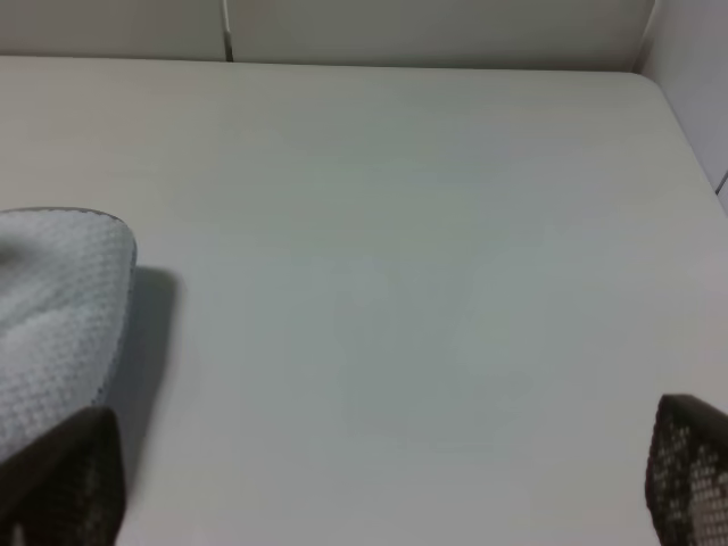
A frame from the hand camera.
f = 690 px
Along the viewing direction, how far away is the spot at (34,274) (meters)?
It's roughly 0.412 m from the lens.

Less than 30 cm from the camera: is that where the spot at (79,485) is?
yes

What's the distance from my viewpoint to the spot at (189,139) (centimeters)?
I'd say 58.3 cm.

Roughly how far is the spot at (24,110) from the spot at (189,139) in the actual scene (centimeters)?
Approximately 14.7 cm.

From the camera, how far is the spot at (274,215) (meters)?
The camera is 0.527 m from the spot at (274,215).

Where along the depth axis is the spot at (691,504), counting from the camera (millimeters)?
I'd say 112 mm.

